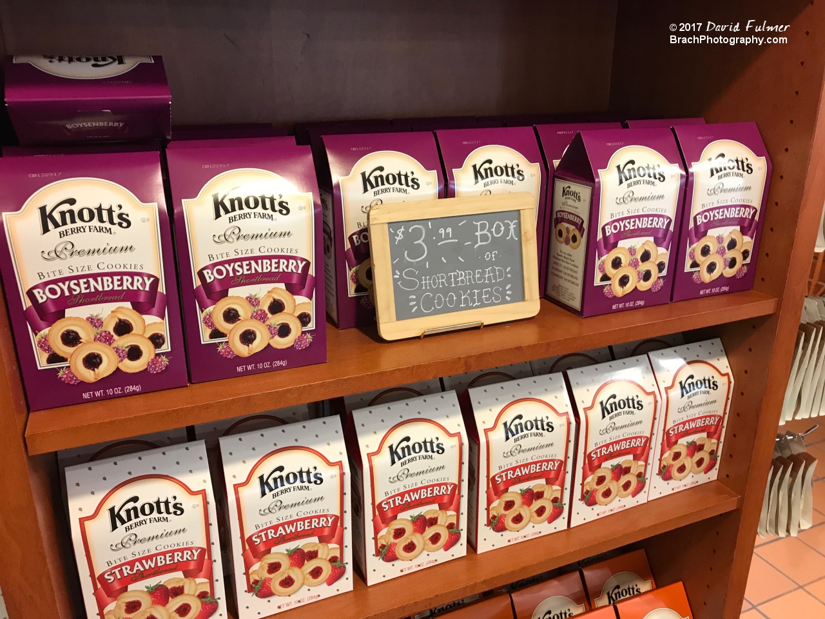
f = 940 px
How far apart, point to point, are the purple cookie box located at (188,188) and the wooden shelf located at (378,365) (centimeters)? 25.8
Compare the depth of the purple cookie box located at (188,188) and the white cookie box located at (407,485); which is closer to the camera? purple cookie box
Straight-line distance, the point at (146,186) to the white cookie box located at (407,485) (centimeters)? 43.5
